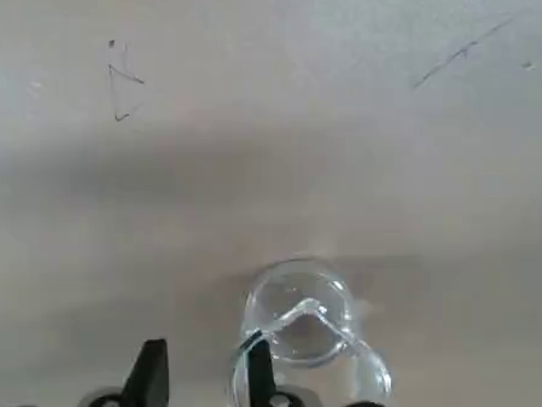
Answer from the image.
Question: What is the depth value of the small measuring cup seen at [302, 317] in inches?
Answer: 8.0 inches

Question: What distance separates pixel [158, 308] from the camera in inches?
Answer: 8.1 inches

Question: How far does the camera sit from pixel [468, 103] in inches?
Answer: 7.1 inches

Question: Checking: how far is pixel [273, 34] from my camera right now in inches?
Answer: 6.9 inches

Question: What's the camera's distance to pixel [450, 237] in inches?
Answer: 7.6 inches

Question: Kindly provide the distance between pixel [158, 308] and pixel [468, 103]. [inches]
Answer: 6.0 inches

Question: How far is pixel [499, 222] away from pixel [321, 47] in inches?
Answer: 3.9 inches

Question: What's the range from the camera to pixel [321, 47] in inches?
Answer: 7.0 inches

